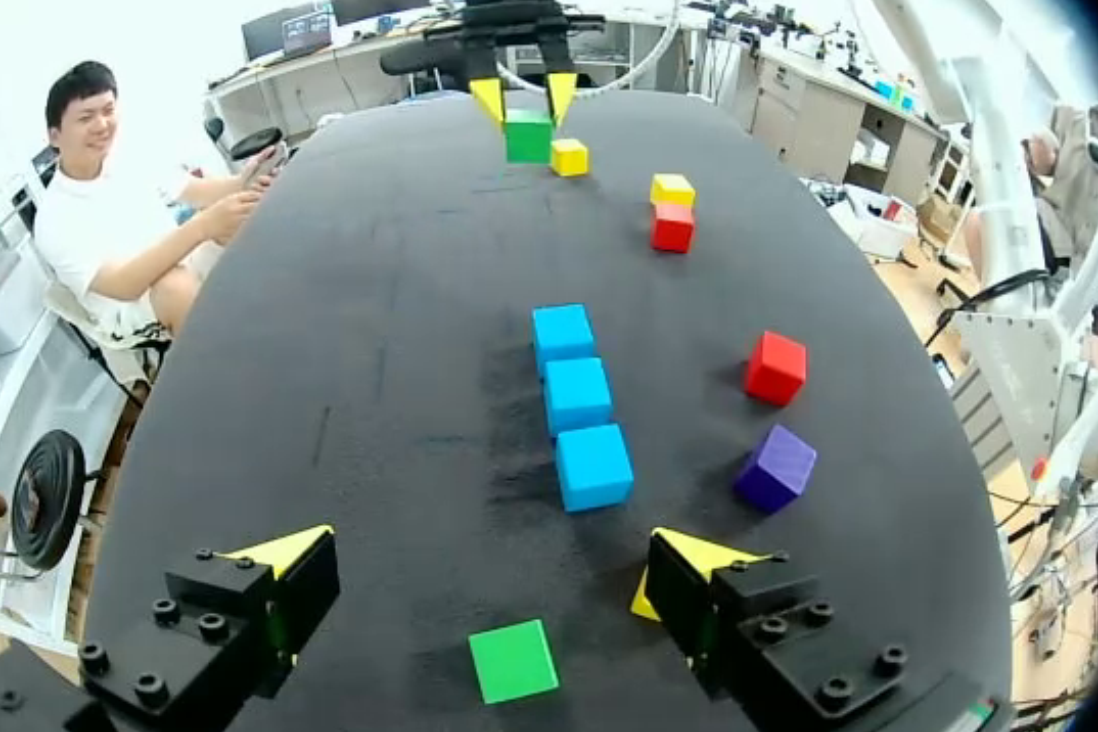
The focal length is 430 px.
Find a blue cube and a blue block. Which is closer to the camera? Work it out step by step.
Blue cube: pixel (577, 393), depth: about 21.4 cm
Blue block: pixel (596, 471), depth: about 18.7 cm
Comparison: 18.7 < 21.4
Closer: blue block
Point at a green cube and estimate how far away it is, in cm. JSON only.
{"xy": [514, 659], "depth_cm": 14.2}
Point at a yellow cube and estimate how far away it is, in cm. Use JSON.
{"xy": [567, 152], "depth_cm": 38.3}
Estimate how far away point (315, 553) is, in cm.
8.9
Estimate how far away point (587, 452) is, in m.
0.192
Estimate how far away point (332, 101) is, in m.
2.385
